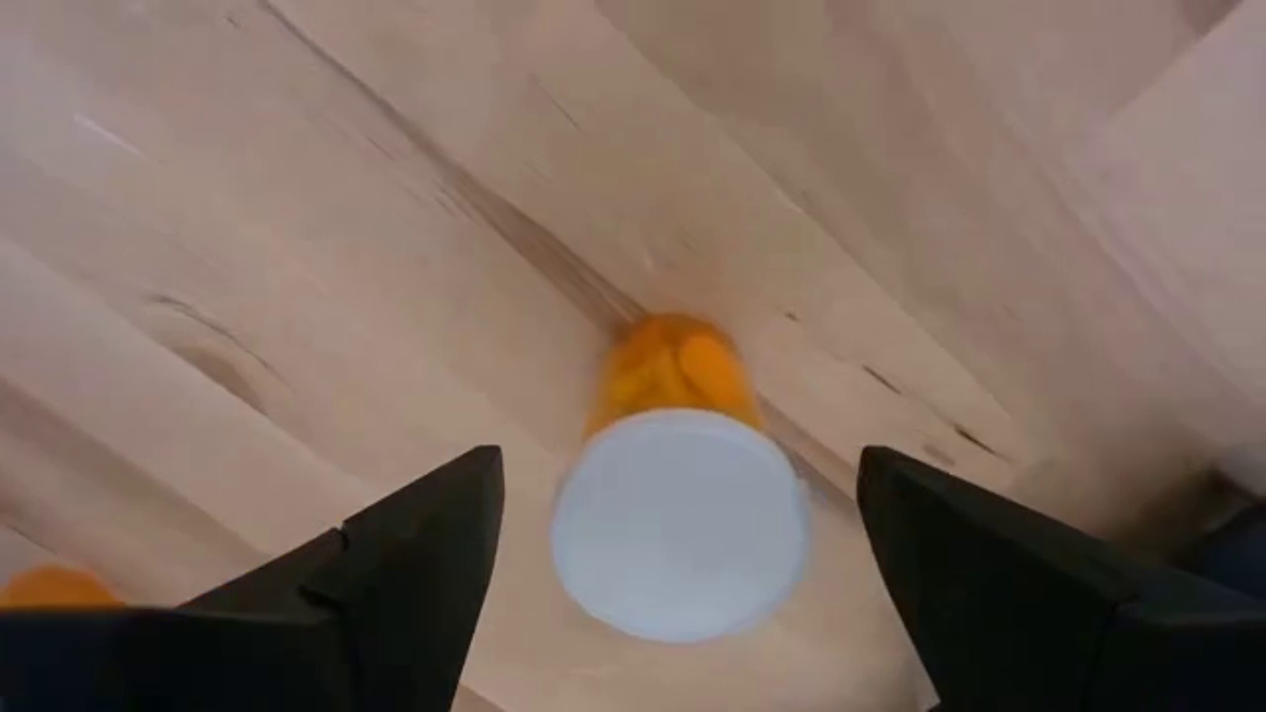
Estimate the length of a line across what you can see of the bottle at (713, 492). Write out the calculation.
Real size ≈ 4.0 cm
Edges: (585, 449), (806, 524)
Apparent size = √((806 - 585)² + (524 - 449)²) = 233 px
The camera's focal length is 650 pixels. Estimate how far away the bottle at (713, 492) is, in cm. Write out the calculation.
Distance = focal length · real size / apparent size = 650 · 4.0 / 233 = 11.2 cm
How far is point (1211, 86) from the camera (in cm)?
14.1
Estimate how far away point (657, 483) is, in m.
0.109
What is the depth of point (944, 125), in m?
0.146
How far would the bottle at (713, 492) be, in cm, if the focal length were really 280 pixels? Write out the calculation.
Distance = focal length · real size / apparent size = 280 · 4.0 / 233 = 4.8 cm
